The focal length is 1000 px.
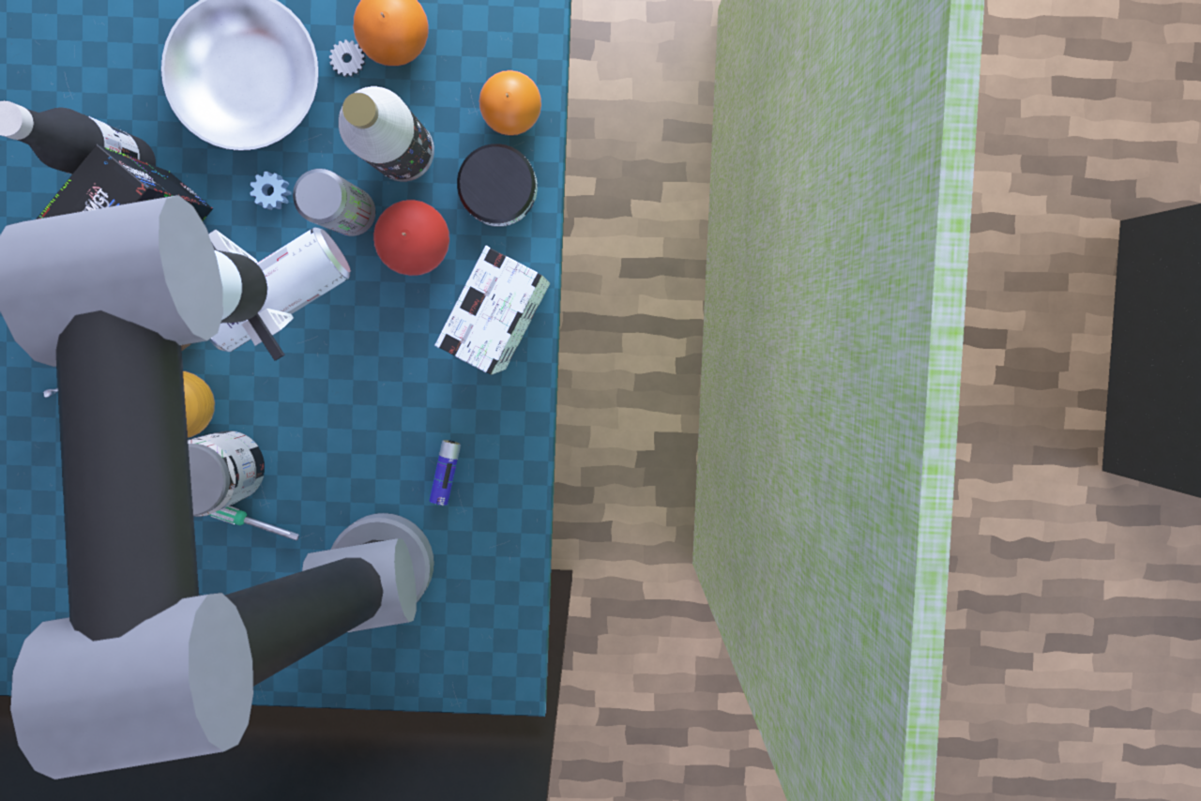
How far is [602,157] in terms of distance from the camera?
6.378 ft

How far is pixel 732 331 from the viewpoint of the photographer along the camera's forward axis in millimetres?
1533

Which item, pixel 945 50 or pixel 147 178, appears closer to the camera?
pixel 945 50

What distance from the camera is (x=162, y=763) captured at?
106.4 centimetres

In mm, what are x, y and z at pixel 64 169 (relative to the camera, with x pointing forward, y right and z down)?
(971, -519, -224)

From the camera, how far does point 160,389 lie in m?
0.567

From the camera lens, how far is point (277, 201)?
109.5cm

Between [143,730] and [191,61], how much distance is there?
810 mm

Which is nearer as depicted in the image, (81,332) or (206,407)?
(81,332)

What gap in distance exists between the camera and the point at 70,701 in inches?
20.29

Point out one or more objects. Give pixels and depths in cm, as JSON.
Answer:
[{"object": "bowl", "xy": [239, 71], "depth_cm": 109.8}]

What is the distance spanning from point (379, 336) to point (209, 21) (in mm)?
381

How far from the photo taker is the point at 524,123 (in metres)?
1.061

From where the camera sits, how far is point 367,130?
0.931 meters

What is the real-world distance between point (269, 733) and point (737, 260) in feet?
2.962

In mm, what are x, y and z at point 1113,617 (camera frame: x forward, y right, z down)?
(2005, 1025, 434)

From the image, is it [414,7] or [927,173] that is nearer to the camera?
[927,173]

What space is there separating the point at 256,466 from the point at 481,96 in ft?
1.537
